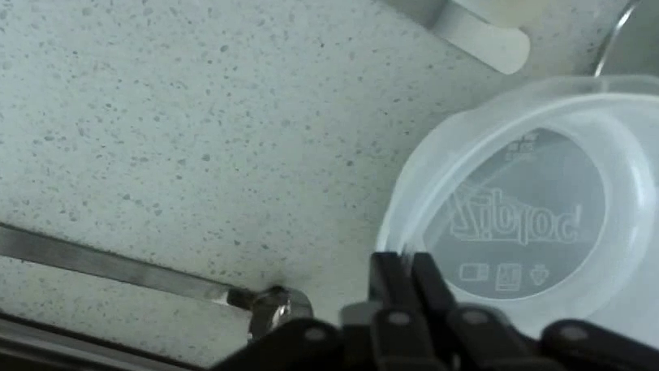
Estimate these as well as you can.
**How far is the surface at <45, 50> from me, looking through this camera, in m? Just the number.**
0.289

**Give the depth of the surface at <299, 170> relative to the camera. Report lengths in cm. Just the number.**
36.8

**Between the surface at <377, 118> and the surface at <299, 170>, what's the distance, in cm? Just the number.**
5.8

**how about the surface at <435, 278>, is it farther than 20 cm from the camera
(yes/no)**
No

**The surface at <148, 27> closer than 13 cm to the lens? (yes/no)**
No

